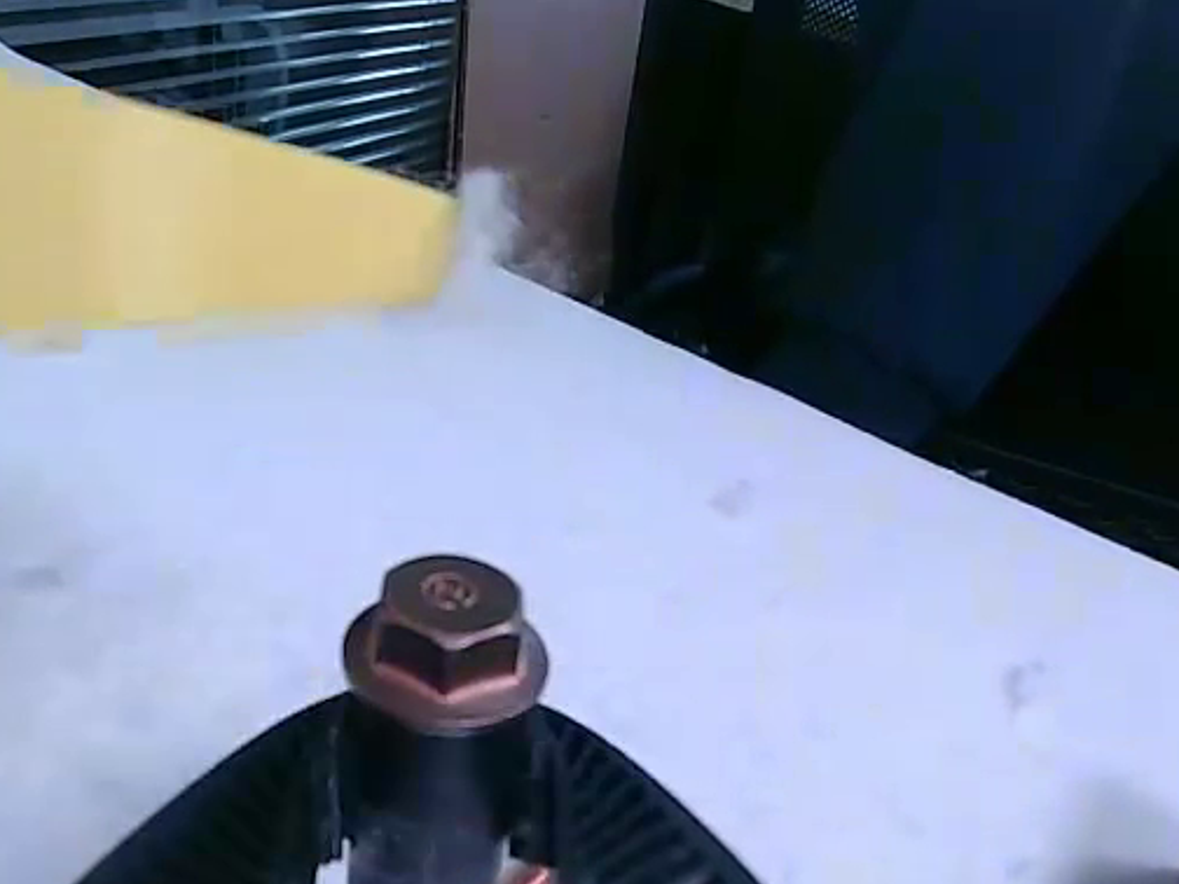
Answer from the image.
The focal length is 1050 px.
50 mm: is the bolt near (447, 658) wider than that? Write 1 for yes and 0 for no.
0

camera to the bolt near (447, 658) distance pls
110 mm

